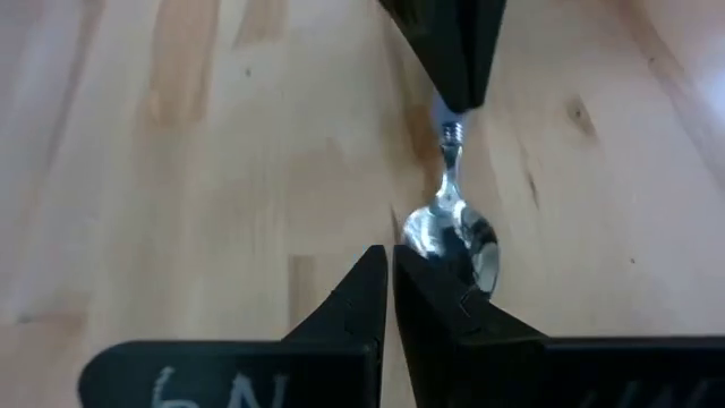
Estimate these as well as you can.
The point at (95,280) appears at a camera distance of six inches.
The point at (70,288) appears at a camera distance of six inches.
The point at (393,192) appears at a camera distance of six inches.
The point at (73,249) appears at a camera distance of seven inches.
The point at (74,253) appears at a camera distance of seven inches.
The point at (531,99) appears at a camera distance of six inches.
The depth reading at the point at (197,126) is seven inches.
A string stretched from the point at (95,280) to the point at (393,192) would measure five inches.
